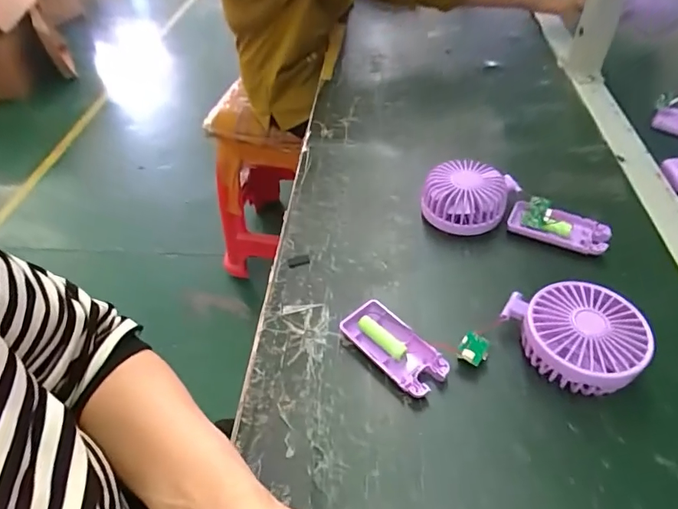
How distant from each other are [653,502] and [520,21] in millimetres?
858

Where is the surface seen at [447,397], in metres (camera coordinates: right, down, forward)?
(0.087, 0.115, 0.363)

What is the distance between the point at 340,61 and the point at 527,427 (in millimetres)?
634

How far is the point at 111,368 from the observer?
313mm

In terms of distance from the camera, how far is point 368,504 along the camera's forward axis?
30.9 centimetres

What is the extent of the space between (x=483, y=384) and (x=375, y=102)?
0.47 meters

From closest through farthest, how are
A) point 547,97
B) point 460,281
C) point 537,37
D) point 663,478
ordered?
1. point 663,478
2. point 460,281
3. point 547,97
4. point 537,37

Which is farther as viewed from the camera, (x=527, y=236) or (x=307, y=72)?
(x=307, y=72)

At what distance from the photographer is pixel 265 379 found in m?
0.38

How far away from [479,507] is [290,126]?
2.824 feet

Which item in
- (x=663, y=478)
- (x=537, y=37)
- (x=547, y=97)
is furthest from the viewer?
(x=537, y=37)

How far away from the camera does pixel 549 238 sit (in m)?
0.46

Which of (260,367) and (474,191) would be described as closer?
(260,367)

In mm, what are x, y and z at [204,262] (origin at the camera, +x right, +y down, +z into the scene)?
(-454, 27, 1507)

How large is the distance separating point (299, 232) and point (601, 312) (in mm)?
296

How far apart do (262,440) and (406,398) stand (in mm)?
117

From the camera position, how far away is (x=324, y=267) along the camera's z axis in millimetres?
463

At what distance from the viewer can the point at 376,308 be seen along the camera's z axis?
404 millimetres

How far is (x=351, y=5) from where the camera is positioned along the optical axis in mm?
860

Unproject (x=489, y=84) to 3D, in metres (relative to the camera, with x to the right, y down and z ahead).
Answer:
(0.231, -0.262, 0.696)

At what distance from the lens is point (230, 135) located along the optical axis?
107.7cm

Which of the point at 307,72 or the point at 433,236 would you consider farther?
the point at 307,72

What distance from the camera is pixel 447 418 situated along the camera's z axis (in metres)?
0.35
